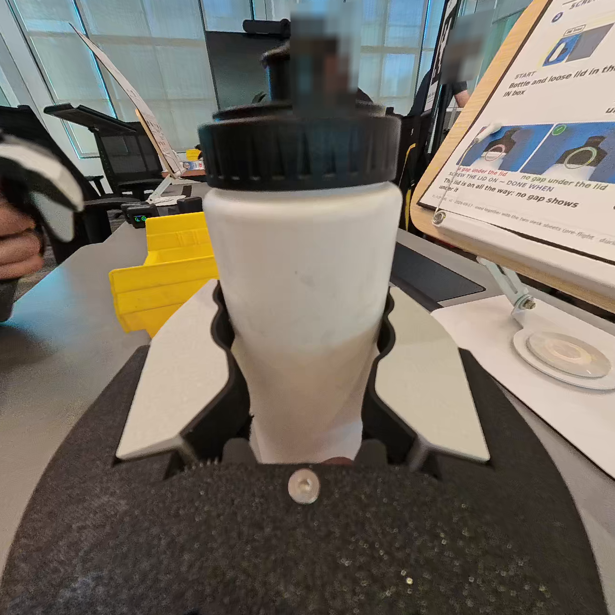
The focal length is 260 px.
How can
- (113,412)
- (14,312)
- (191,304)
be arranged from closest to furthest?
(113,412), (191,304), (14,312)

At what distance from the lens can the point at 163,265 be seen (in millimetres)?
255

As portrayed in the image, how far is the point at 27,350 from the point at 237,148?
1.352 feet

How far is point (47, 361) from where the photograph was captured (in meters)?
0.29

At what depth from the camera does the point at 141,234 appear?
28.75 inches

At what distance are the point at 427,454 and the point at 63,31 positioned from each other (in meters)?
5.90

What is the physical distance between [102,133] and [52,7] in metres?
3.68

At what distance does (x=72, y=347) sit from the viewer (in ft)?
1.02

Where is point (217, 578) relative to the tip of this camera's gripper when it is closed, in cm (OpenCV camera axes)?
(-1.3, 5.1, -10.4)

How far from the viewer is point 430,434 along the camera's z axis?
0.06 metres

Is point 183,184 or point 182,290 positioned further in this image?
point 183,184

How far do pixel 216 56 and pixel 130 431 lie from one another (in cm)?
408.1

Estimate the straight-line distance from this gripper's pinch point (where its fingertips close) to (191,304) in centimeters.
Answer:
6.1

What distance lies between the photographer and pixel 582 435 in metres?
0.19

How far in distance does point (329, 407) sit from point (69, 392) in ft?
0.93

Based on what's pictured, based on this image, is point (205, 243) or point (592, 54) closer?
point (592, 54)

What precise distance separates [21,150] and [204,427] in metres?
0.27

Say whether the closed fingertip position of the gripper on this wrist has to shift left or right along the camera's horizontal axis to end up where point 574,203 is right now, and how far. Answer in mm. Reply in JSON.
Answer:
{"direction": "right", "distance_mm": 175}

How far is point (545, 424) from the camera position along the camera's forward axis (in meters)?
0.21

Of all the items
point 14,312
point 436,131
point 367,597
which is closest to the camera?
point 367,597

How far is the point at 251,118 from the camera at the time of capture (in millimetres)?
63

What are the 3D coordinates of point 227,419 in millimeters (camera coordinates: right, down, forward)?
(-21, 30, 69)

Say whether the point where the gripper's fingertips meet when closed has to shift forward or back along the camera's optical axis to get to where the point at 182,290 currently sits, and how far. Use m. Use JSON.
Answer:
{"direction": "forward", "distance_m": 0.135}

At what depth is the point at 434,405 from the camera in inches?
2.70

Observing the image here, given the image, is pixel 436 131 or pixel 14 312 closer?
pixel 14 312

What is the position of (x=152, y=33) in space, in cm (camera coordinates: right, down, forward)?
(-218.3, -385.5, 363.0)

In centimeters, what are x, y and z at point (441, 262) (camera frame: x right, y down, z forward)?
(24.4, -8.1, 46.9)
